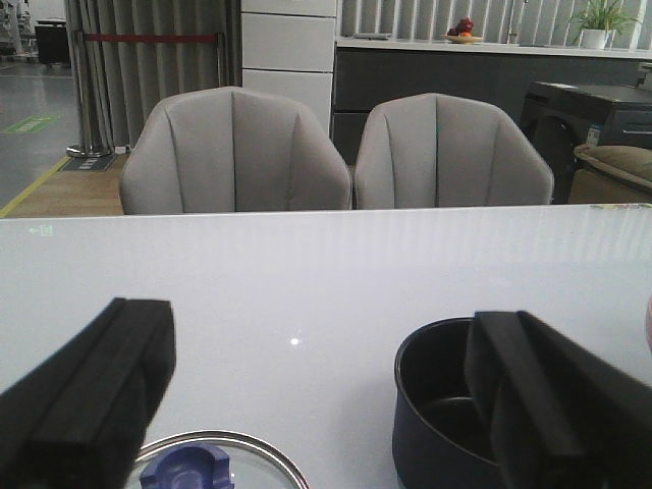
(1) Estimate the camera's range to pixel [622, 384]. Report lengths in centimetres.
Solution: 7.6 cm
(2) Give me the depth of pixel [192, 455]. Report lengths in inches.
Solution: 13.4 in
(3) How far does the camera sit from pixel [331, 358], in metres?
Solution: 0.523 m
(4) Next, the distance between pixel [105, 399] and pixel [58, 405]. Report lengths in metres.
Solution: 0.006 m
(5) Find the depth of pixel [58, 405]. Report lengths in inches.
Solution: 2.8 in
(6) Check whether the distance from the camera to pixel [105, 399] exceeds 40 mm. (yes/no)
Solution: Yes
